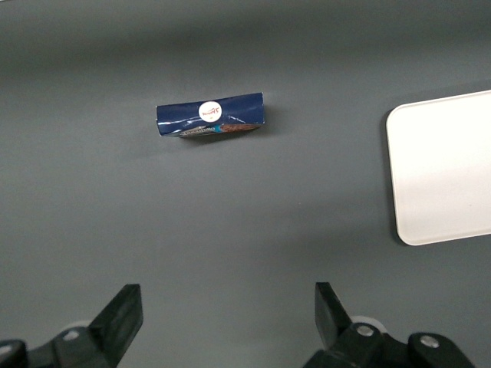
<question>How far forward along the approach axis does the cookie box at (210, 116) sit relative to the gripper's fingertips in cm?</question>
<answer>27.9</answer>
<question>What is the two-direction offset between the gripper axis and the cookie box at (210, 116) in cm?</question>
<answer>3.9 left, 10.9 up</answer>
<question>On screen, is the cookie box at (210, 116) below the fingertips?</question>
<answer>no</answer>
